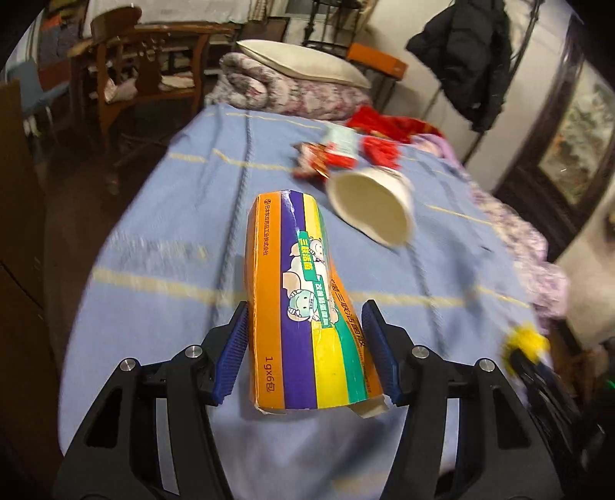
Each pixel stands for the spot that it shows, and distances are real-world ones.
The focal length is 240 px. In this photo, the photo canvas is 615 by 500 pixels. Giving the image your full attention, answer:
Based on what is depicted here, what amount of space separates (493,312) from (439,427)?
0.214 metres

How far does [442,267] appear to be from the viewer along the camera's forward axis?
208 millimetres

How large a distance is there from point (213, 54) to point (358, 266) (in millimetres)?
3234

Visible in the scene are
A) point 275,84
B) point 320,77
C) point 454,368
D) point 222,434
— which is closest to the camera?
point 454,368

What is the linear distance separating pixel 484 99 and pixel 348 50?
3.008 feet

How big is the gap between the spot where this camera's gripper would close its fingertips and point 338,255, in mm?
66

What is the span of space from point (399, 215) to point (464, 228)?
0.549ft

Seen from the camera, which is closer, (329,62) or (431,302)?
(431,302)

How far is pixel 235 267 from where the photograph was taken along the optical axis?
0.155 metres

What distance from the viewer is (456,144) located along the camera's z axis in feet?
3.884

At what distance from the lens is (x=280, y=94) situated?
752mm

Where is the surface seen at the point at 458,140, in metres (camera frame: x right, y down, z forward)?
(0.942, -0.665, 1.162)

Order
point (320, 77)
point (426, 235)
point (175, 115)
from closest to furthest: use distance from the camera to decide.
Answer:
point (426, 235), point (320, 77), point (175, 115)

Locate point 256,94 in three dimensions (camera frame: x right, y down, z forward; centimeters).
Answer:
(-19.6, -57.0, 74.5)

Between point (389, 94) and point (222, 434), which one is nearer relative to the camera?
point (222, 434)

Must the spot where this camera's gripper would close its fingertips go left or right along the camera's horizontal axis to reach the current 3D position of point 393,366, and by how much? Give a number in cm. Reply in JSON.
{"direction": "right", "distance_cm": 2.8}

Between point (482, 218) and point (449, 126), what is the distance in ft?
4.075

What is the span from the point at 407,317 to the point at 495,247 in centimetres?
24.2

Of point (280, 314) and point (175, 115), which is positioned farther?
point (175, 115)

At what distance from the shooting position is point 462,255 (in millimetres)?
223

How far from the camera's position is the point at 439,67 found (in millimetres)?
583

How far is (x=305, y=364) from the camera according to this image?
0.083 metres

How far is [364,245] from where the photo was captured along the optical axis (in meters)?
0.201

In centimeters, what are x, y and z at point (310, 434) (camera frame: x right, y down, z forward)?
(0.1, 9.8, 9.4)

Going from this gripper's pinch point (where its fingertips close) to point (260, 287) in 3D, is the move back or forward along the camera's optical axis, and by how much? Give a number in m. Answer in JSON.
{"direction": "back", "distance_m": 0.026}

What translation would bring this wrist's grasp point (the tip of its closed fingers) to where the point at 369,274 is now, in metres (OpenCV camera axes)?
(0.048, -0.013, 0.050)

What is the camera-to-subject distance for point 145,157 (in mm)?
951
